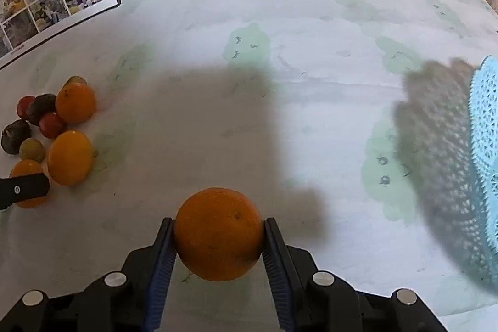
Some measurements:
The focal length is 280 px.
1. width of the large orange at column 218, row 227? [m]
0.036
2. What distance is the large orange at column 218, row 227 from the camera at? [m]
0.104
